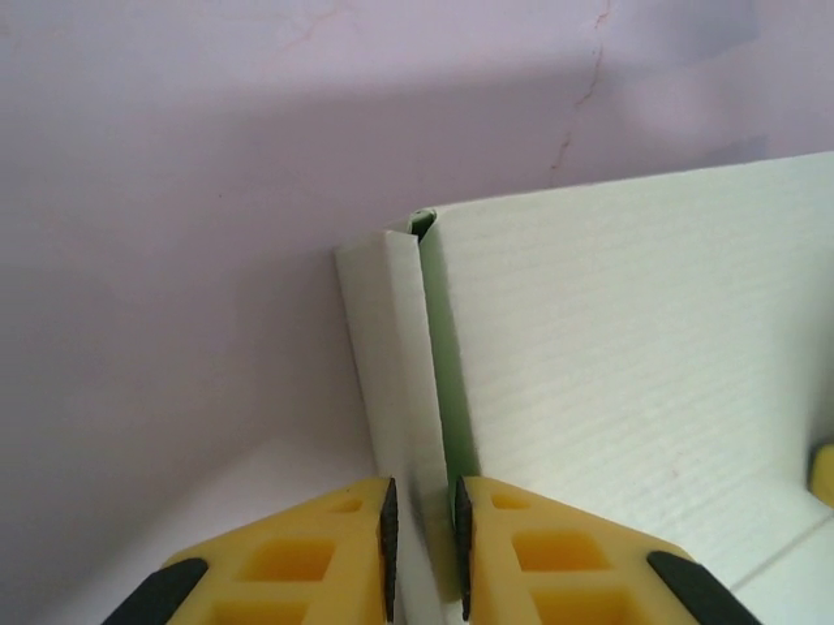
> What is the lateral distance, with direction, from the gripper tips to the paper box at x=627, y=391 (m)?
0.042 metres right to line up with the paper box at x=627, y=391.
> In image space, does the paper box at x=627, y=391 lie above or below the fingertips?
The paper box at x=627, y=391 appears above the fingertips in the photo.
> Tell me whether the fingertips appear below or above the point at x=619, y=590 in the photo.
The fingertips appear above the point at x=619, y=590 in the photo.
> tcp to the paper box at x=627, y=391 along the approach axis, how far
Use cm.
The paper box at x=627, y=391: 2.0 centimetres.
